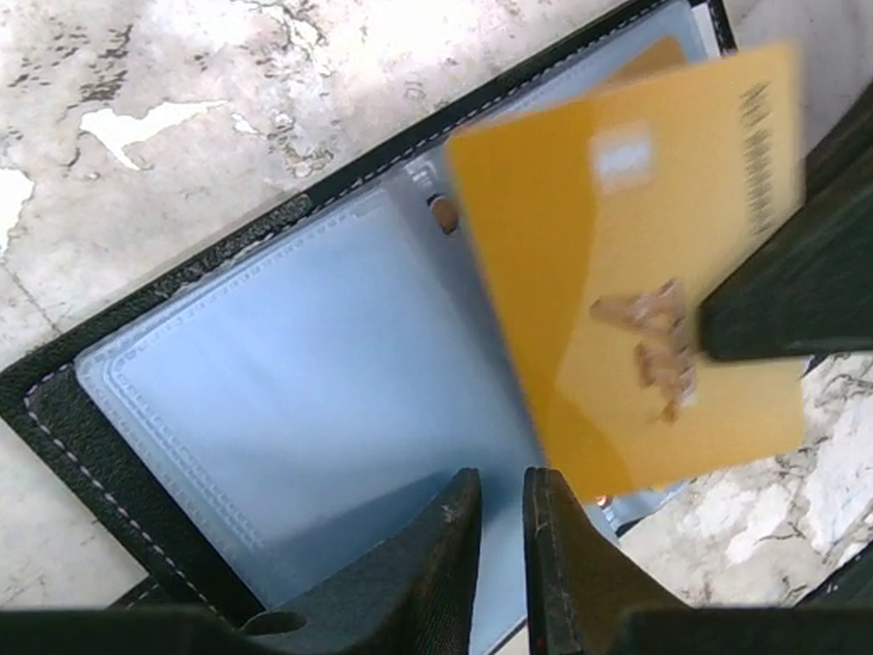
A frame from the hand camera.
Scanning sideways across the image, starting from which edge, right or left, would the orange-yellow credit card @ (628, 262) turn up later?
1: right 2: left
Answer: 2
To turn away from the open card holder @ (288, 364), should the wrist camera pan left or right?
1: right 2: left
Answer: 1
